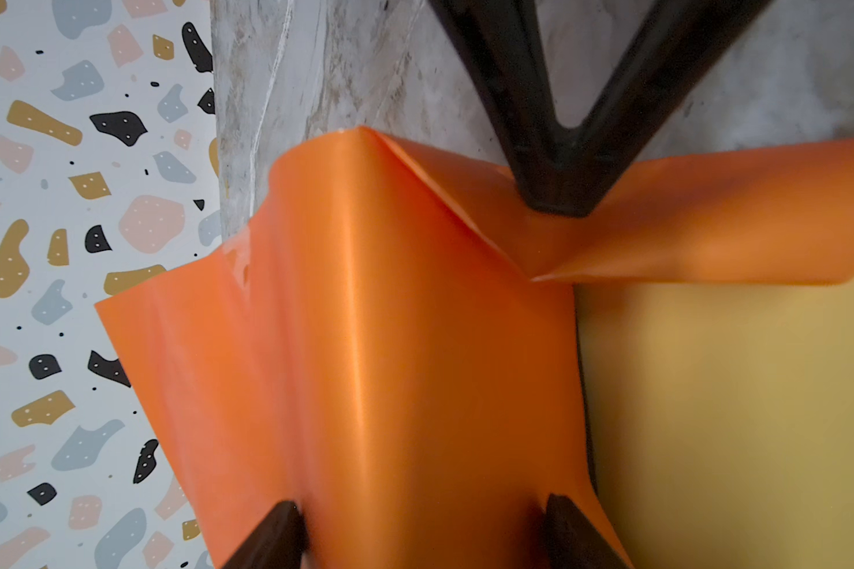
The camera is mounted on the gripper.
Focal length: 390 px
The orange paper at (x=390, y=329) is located 2.2 inches from the end effector's fingertips.
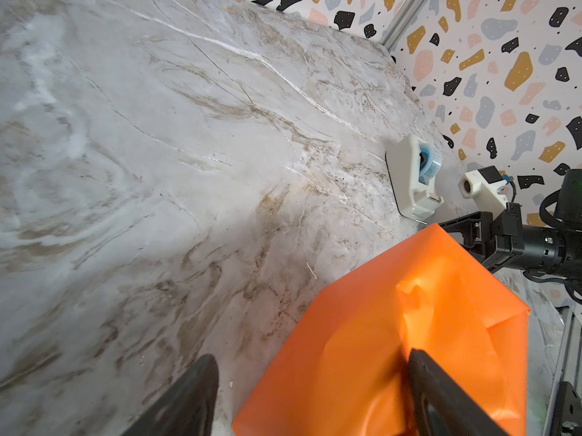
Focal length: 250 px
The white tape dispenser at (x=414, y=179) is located 12.3 inches from the end effector's fingertips.
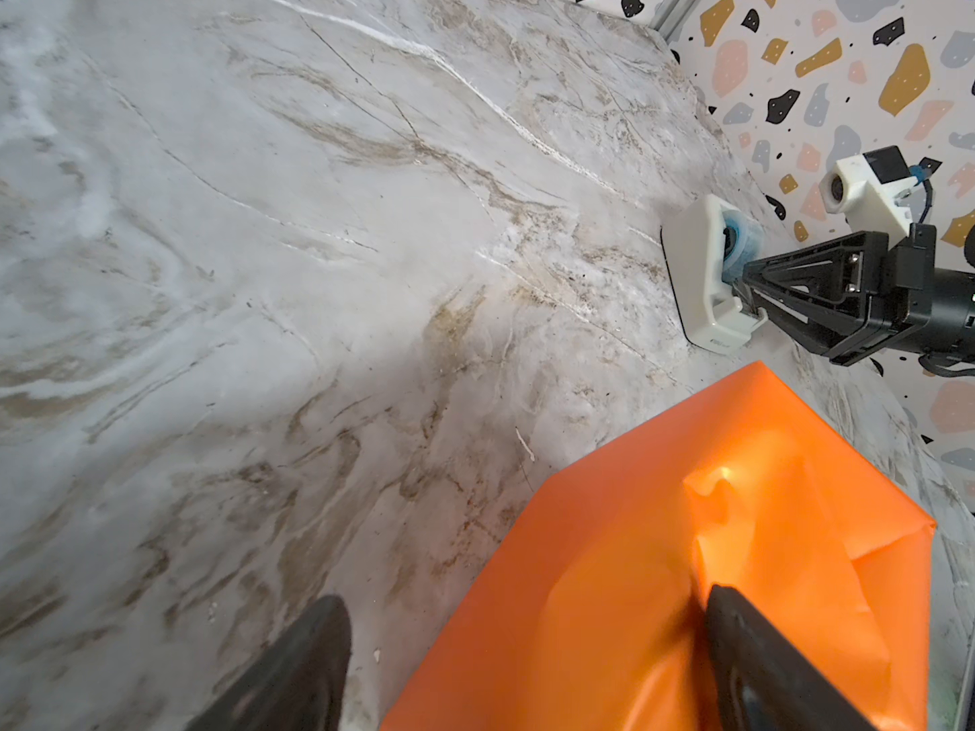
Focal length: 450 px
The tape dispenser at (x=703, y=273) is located 12.3 inches from the end effector's fingertips.
